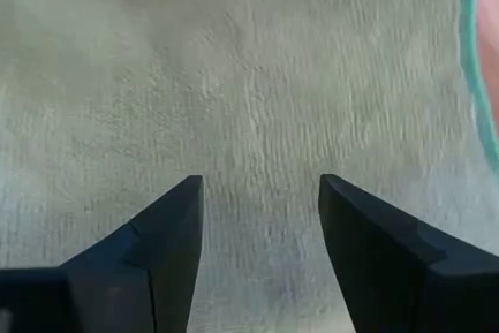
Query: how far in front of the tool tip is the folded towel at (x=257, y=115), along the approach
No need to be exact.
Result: The gripper's remaining advance to be level with the folded towel at (x=257, y=115) is 4 centimetres.
